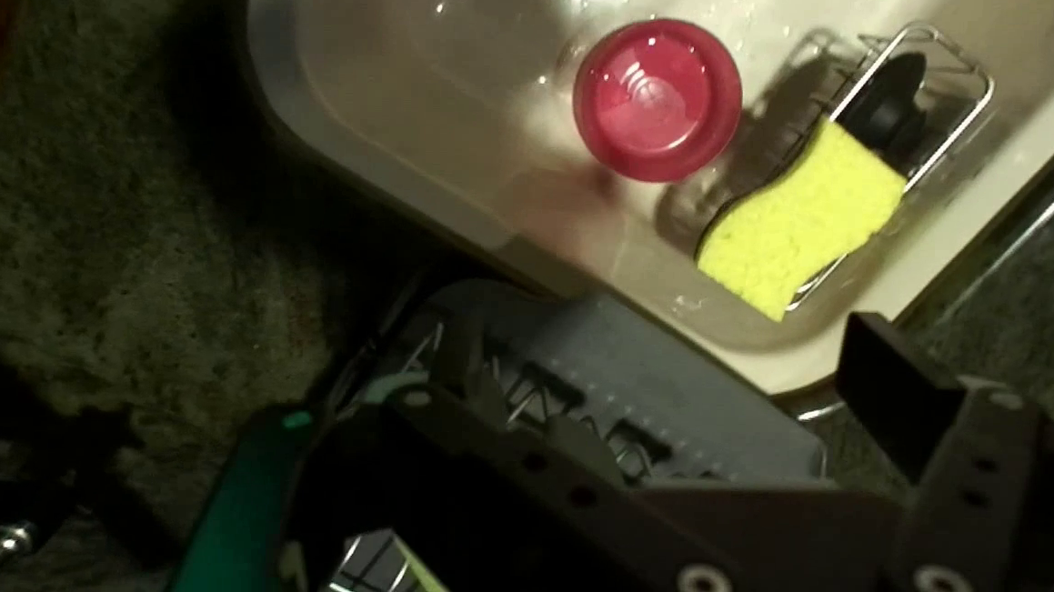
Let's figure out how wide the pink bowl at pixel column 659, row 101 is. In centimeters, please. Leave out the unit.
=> 13
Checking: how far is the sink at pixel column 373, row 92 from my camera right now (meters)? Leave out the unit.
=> 0.42
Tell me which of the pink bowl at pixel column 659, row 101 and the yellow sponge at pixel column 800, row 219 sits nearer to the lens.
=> yellow sponge
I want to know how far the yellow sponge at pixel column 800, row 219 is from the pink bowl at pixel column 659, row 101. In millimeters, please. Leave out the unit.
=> 178
